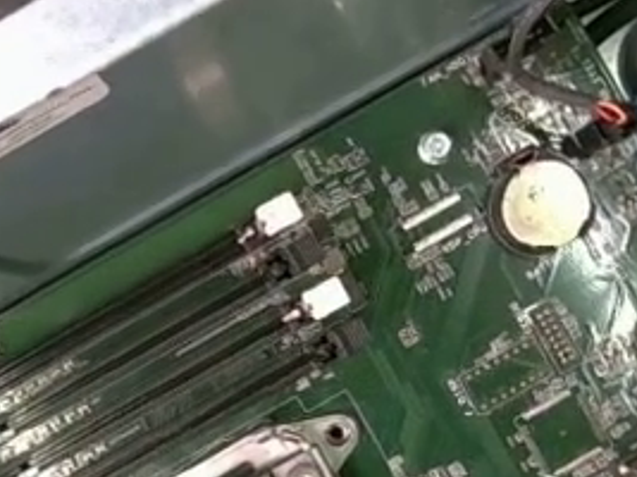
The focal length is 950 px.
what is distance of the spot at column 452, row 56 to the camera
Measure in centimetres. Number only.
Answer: 22.0
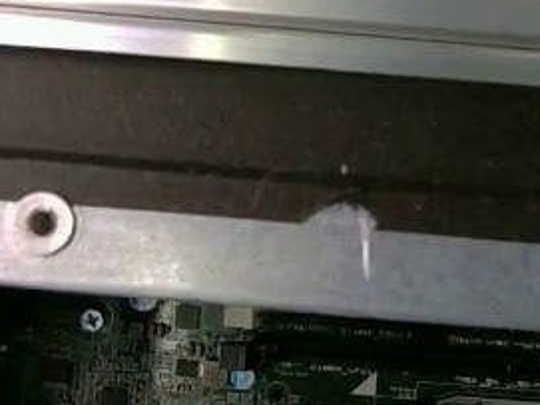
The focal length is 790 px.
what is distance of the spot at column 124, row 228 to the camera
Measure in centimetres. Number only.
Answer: 6.3
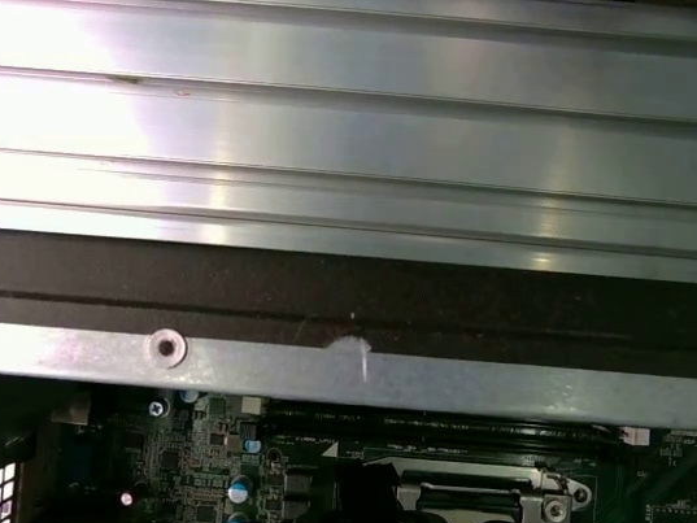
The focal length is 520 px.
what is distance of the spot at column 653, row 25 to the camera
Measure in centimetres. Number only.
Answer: 25.1
